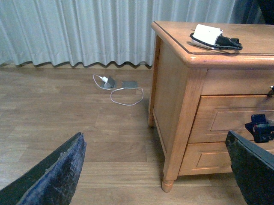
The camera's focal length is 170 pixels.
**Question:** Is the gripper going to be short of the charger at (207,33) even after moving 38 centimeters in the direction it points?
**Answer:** no

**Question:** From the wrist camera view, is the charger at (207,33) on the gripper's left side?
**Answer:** no

